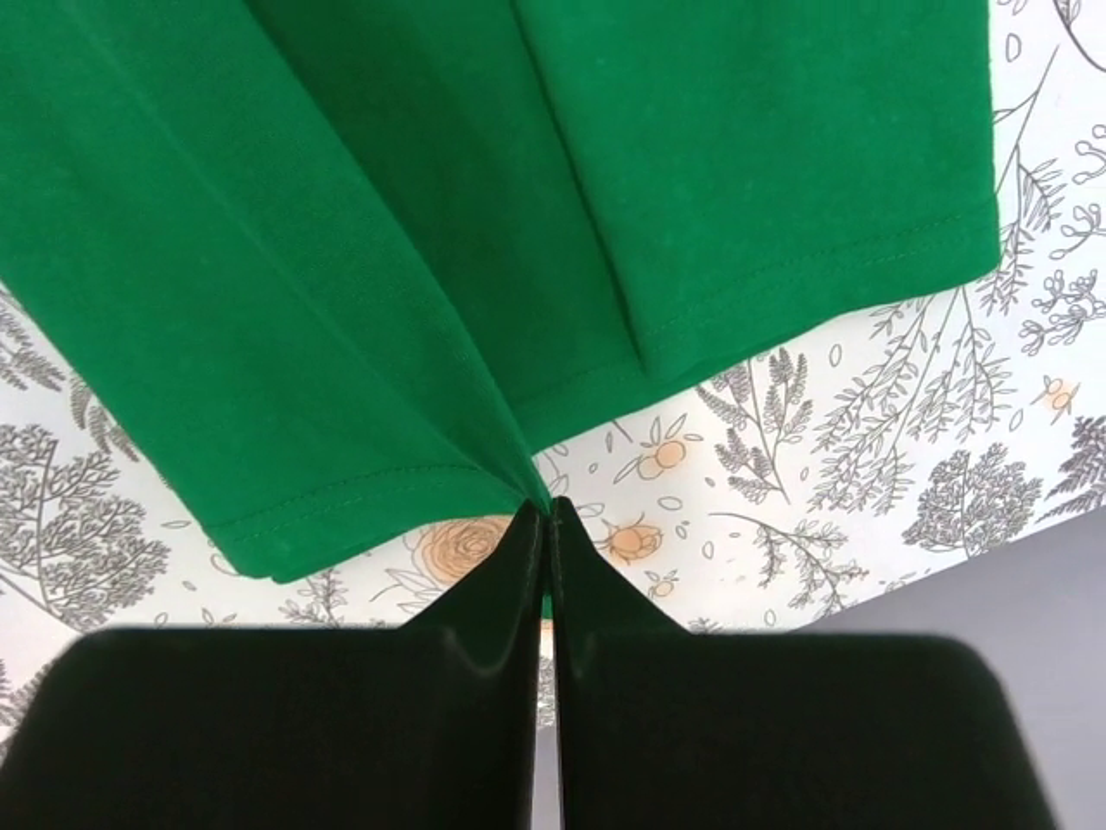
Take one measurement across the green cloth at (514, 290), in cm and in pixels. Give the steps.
True size ≈ 23.5 cm
Edge pixels: (14, 290), (934, 290)
Apparent size = 934 - 14 = 920 px
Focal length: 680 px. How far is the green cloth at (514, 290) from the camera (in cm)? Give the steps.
Depth = focal length · true size / apparent size = 680 · 23.5 / 920 = 17.4 cm
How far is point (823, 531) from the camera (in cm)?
26.0
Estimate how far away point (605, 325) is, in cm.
19.0
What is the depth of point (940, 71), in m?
0.168
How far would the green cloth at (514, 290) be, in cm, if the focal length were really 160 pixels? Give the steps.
Depth = focal length · true size / apparent size = 160 · 23.5 / 920 = 4.1 cm
